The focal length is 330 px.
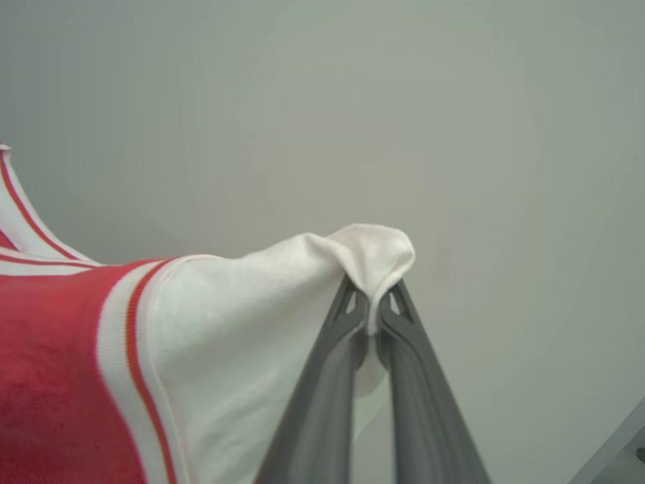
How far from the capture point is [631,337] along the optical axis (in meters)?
0.338

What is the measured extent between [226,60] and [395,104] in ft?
0.568

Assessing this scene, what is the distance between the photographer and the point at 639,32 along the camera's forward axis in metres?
0.254

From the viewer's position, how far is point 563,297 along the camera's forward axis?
339 millimetres

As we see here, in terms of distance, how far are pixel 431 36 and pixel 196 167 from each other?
275mm

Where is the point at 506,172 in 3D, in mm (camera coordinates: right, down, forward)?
(185, -71, 314)

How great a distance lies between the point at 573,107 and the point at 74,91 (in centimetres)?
52.5

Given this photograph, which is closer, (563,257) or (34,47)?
(563,257)

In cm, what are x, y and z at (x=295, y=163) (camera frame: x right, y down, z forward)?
(-2.8, -8.2, 34.8)

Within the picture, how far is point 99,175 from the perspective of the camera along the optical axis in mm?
411

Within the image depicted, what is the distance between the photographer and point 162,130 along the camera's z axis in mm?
374

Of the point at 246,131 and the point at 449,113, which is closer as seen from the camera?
the point at 449,113

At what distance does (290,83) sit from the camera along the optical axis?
32.6 cm

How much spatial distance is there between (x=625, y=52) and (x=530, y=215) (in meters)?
0.170

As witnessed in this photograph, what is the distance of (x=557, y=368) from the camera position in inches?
14.37

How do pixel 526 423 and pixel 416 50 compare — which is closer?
pixel 416 50

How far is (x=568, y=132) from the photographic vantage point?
29.4 cm

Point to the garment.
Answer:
(234, 336)
